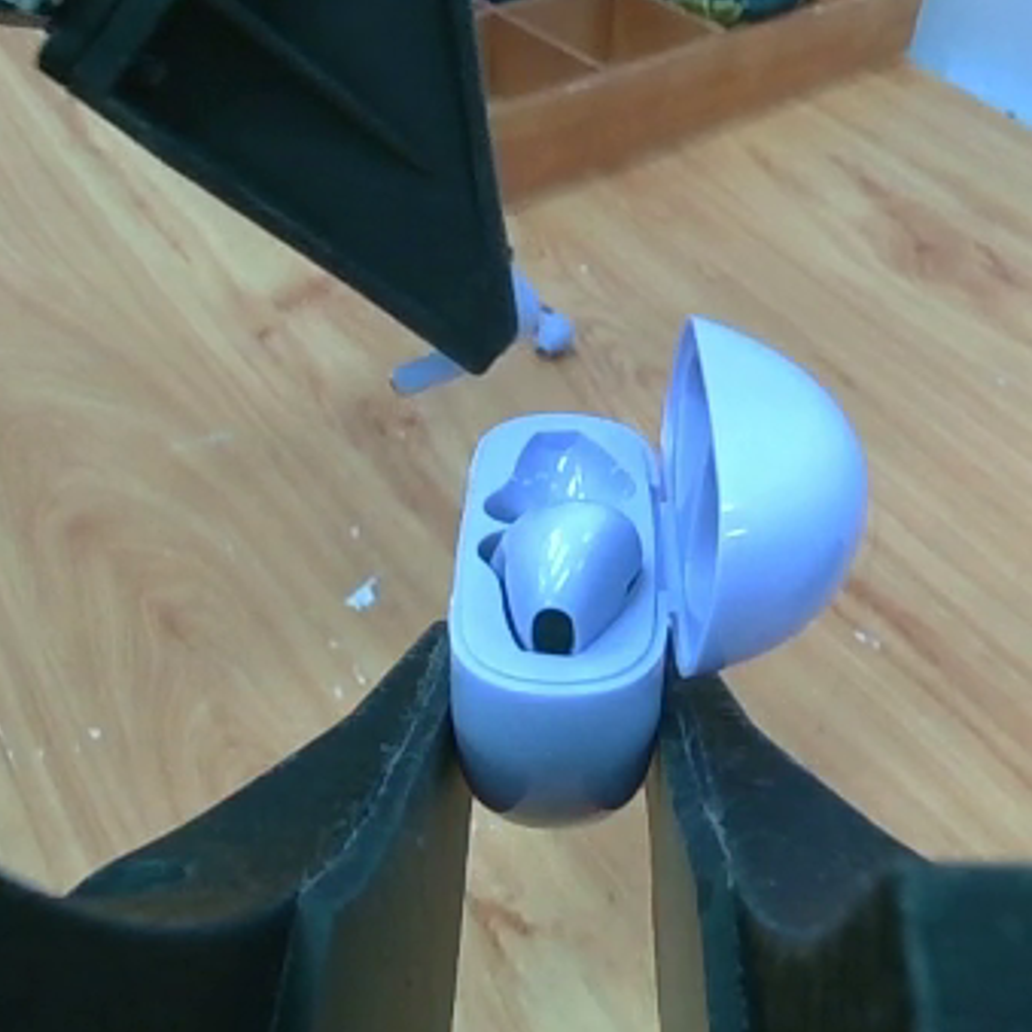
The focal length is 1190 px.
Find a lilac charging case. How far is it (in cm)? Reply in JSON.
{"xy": [750, 509], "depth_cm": 10.2}
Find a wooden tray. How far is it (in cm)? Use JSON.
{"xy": [601, 74], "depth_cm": 54.9}
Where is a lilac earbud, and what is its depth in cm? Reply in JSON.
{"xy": [567, 561], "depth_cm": 11.0}
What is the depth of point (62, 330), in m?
0.45
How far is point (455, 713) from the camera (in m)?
0.12
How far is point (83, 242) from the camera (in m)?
0.50
